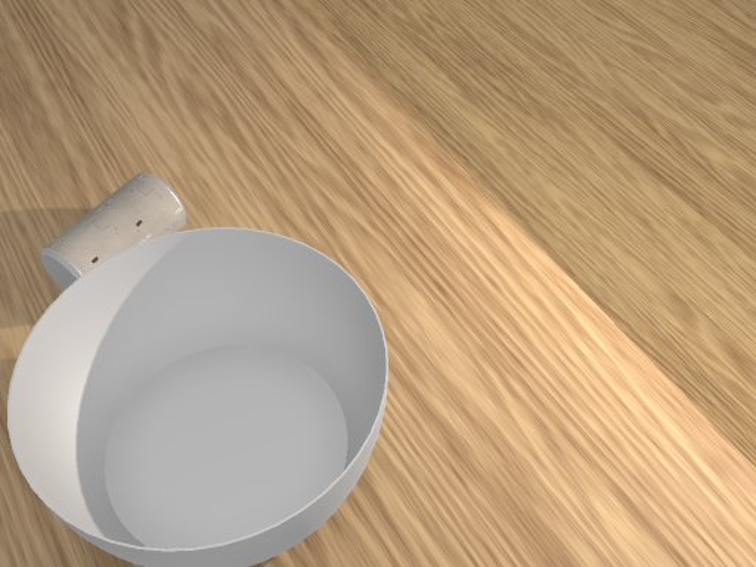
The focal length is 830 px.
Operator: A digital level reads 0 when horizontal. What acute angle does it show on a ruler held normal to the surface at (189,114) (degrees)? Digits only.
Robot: 90
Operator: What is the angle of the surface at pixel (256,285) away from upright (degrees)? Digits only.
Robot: 15
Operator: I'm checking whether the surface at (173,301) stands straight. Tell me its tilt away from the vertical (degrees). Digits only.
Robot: 17
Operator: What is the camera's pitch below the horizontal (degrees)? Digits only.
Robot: 52
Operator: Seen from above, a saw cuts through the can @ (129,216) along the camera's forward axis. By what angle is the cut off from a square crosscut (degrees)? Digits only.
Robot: 54
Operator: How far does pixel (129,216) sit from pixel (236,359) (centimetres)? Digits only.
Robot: 16.4
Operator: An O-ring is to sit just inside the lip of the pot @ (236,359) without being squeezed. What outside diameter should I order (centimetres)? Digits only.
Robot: 25.3
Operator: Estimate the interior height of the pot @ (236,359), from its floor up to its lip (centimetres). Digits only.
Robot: 11.5
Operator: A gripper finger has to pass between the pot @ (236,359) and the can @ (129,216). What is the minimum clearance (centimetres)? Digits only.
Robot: 6.8
